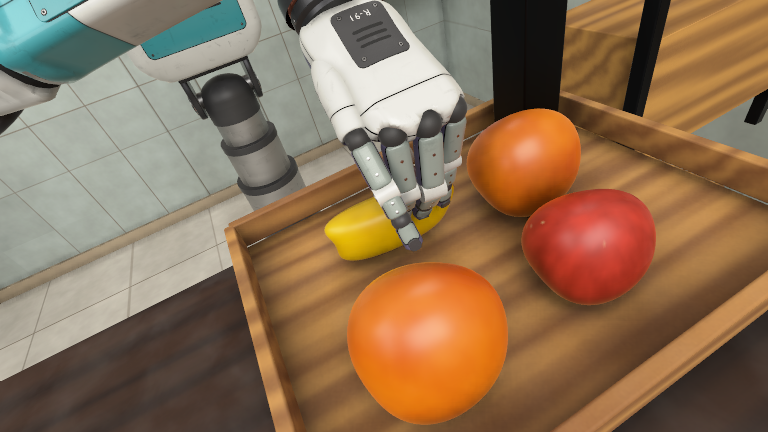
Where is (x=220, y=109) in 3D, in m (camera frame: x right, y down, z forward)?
(-0.315, -0.205, 0.731)

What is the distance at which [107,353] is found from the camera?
34.6 centimetres

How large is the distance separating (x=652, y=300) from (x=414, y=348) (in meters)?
0.17

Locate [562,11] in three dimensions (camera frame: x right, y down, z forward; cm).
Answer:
(14.6, -16.7, 30.9)

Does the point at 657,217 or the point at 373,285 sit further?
the point at 657,217

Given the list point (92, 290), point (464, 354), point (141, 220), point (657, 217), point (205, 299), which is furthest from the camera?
point (141, 220)

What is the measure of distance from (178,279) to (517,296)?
1.71 meters

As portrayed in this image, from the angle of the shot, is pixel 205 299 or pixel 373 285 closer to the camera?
pixel 373 285

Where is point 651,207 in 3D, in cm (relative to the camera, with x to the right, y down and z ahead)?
(21.0, -0.7, 29.8)

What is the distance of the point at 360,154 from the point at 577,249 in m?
0.13

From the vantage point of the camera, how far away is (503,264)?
28.8cm

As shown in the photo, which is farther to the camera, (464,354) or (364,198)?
(364,198)

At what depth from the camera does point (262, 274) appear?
0.34 m

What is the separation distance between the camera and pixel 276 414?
20.8cm

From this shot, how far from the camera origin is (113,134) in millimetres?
1670

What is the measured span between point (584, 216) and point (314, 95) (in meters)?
1.94

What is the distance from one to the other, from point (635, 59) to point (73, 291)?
87.54 inches

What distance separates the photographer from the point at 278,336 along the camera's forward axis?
285mm

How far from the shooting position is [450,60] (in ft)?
7.27

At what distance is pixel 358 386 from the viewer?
0.24 meters

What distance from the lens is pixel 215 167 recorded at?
1.95 m

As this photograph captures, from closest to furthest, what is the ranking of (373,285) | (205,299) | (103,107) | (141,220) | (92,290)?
(373,285), (205,299), (103,107), (92,290), (141,220)

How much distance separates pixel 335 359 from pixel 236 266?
11.4 centimetres
